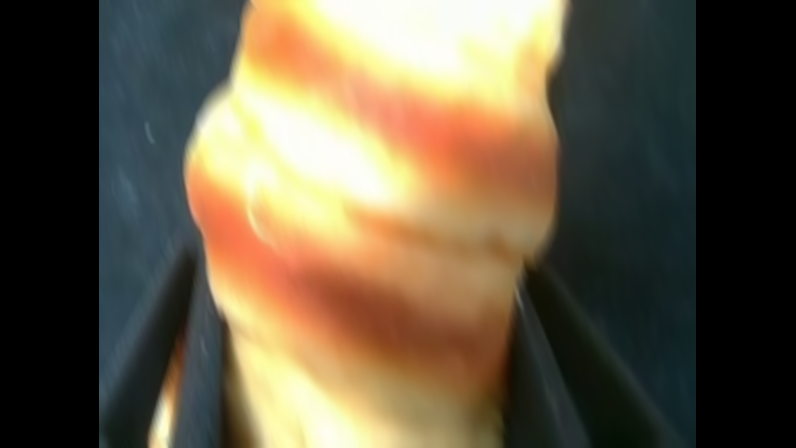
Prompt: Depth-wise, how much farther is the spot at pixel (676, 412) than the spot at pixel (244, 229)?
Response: Looks like 0.055 meters.

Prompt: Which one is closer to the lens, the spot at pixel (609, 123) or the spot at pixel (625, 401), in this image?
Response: The spot at pixel (625, 401).

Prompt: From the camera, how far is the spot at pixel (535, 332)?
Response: It's roughly 0.106 meters from the lens.

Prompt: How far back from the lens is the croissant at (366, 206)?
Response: About 0.092 meters from the camera.

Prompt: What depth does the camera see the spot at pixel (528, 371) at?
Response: Somewhere near 0.103 meters.

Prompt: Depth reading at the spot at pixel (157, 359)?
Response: It's roughly 0.099 meters from the lens.

